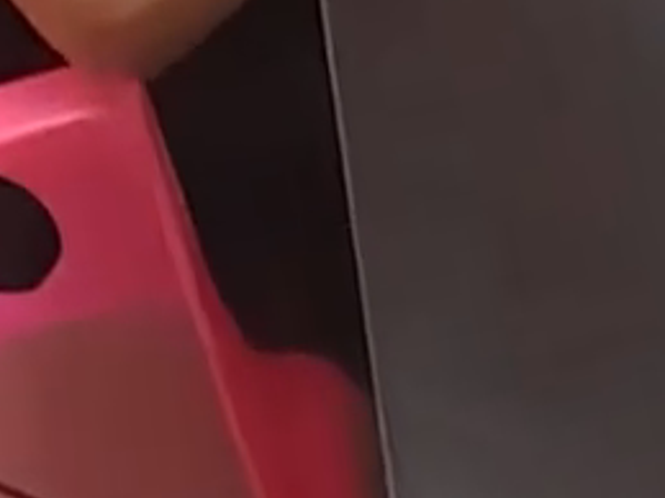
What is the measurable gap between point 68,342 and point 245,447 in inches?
5.59

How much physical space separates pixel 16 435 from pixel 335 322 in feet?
0.866

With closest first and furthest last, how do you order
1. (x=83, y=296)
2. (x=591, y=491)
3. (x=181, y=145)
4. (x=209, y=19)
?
(x=591, y=491), (x=209, y=19), (x=181, y=145), (x=83, y=296)

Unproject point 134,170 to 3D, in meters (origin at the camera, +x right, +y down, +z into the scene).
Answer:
(-0.114, -0.046, 0.938)

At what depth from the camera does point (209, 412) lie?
1.100 metres

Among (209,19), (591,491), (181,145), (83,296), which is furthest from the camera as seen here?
(83,296)

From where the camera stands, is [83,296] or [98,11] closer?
[98,11]

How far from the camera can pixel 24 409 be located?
113.9cm

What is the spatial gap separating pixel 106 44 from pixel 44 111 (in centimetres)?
4.9

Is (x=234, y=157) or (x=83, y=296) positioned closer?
(x=234, y=157)

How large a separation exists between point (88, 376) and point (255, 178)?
22.7 centimetres

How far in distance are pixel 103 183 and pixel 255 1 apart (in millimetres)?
178

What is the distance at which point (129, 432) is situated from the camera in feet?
3.702

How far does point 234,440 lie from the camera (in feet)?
3.665

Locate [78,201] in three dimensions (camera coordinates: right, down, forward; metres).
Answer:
(-0.151, -0.029, 0.970)

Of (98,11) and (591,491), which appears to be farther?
(98,11)

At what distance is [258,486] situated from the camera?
44.99 inches

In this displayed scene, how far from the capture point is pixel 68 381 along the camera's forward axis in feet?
3.628

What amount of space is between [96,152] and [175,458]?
294 mm

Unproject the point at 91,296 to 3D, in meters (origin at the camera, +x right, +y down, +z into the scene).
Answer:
(-0.154, 0.030, 1.044)

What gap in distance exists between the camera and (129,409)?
3.651ft

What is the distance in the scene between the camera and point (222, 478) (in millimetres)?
1142

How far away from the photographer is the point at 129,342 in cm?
106.7
